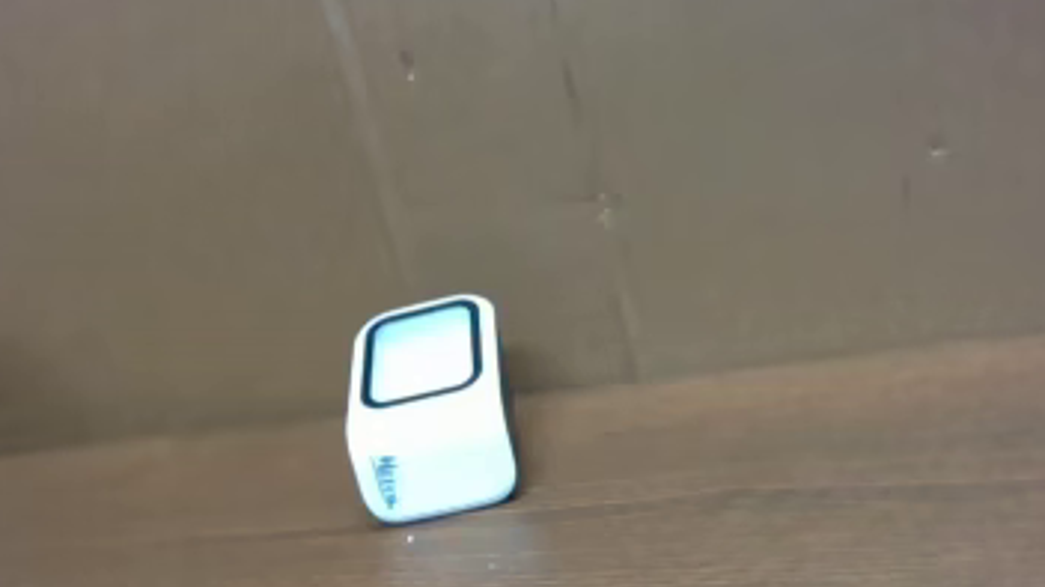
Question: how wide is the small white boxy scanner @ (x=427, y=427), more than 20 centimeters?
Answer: No.

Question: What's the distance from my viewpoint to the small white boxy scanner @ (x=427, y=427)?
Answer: Close to 53.0 centimeters.

